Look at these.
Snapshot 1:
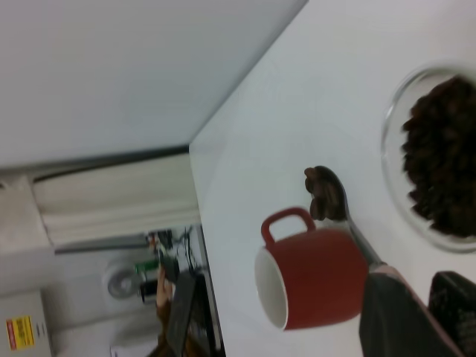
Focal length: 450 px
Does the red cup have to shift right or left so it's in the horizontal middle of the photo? left
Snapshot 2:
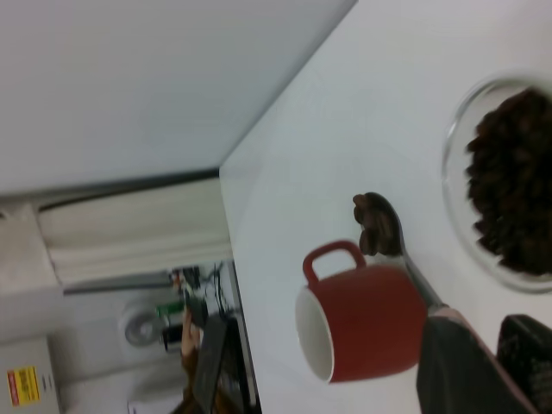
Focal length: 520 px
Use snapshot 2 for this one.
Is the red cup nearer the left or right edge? right
